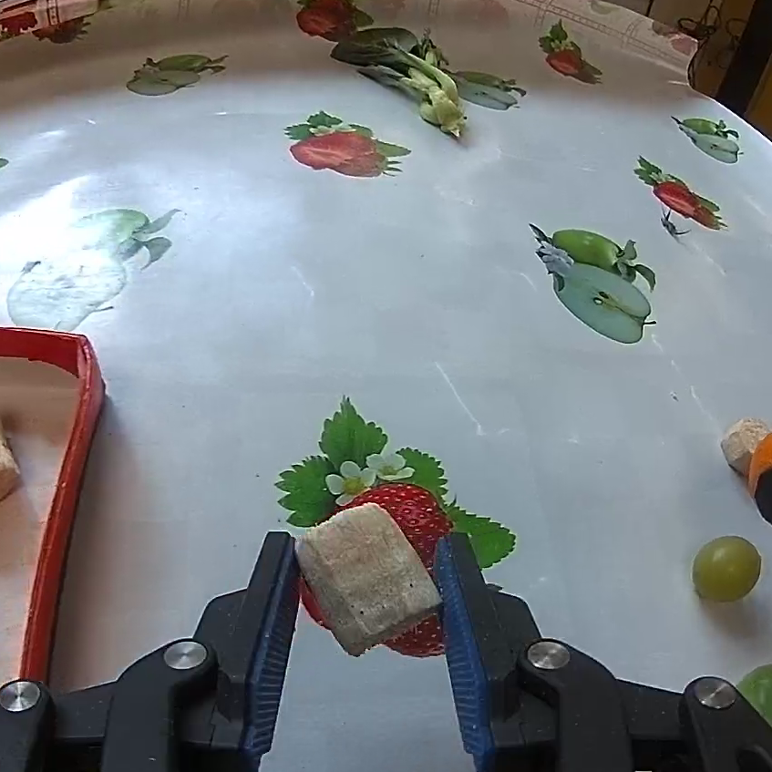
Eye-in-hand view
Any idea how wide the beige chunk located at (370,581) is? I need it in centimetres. Approximately 2.3 cm
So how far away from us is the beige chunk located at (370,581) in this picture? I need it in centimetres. Approximately 10.9 cm
